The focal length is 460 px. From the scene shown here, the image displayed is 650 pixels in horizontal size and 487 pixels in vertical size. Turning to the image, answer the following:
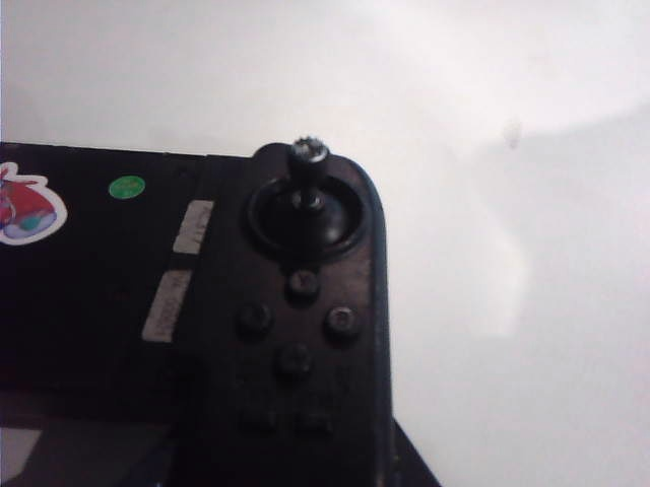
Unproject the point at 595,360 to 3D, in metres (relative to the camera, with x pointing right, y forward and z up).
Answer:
(0.080, 0.141, -0.036)

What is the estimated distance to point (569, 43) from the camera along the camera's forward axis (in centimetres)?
23.4

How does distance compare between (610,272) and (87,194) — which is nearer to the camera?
(87,194)

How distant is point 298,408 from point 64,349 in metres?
0.058

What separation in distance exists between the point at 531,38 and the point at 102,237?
0.728 feet

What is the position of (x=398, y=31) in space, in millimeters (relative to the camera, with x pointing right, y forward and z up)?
(34, 234, 106)

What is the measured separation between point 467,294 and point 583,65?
14.7 cm

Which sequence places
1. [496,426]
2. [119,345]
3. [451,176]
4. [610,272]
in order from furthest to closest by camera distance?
[451,176] > [610,272] > [496,426] > [119,345]

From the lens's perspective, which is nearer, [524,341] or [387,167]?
[524,341]

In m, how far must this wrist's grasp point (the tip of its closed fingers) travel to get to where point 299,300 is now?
0.025

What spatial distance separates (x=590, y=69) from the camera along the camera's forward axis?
0.730ft

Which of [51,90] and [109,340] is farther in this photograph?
[51,90]

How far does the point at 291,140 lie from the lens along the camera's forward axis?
18.8 cm

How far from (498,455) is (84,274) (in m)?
0.117

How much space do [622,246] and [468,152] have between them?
0.065 m

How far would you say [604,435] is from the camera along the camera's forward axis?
128 mm

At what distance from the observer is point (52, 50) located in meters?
0.213

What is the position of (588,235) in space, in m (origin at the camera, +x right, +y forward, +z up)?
(0.093, 0.167, 0.002)

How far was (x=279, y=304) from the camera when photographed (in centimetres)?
9.7

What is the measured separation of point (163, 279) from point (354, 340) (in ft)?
0.173

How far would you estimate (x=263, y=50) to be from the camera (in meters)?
0.220

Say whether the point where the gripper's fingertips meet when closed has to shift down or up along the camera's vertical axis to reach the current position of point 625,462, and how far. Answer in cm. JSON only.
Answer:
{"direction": "down", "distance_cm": 2.2}

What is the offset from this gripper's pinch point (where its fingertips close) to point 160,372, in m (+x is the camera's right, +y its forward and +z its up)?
(-0.028, 0.004, 0.009)

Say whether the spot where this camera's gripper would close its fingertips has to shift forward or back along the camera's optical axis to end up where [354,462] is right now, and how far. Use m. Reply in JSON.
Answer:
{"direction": "back", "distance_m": 0.018}

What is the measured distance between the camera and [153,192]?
13.5 centimetres

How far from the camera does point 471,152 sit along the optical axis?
0.188 meters

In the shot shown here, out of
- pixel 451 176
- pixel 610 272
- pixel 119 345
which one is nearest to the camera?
pixel 119 345
